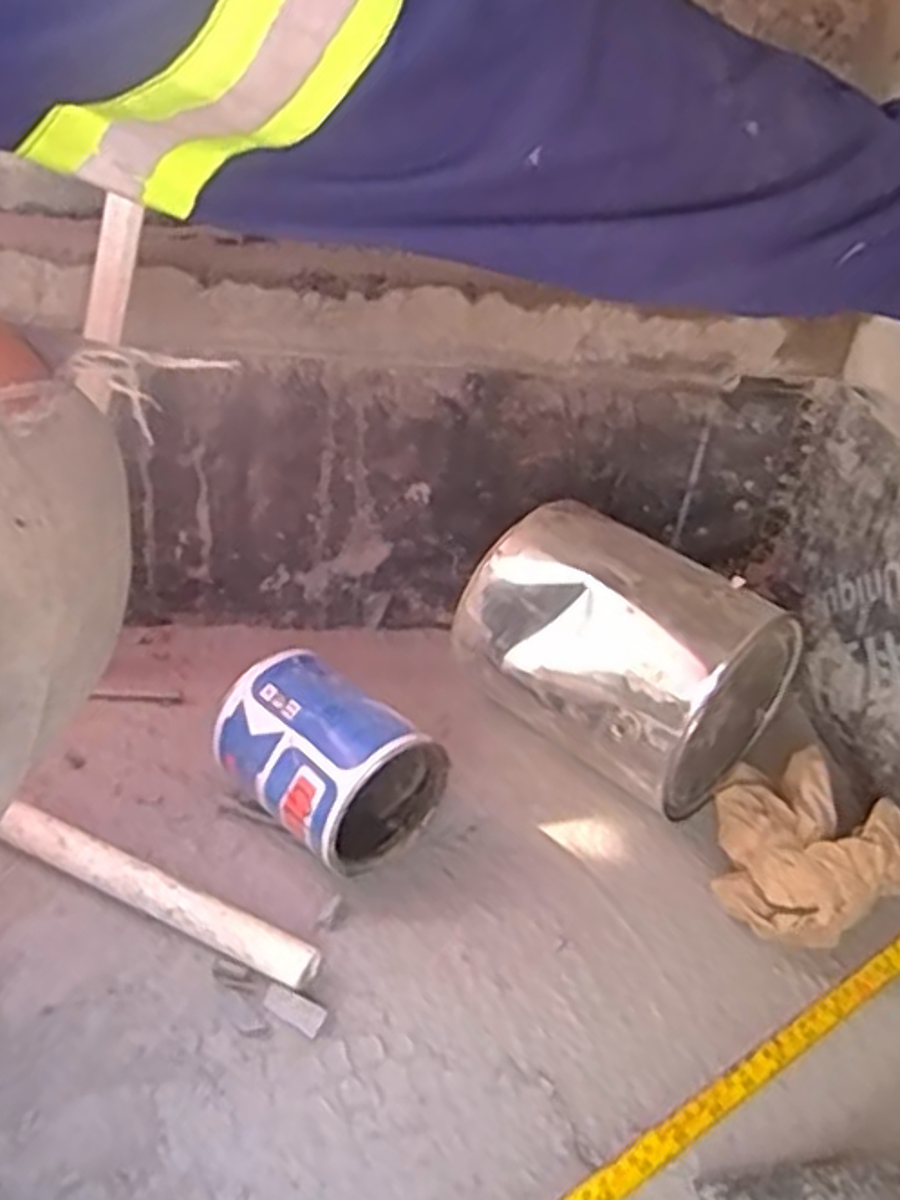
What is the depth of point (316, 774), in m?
0.63
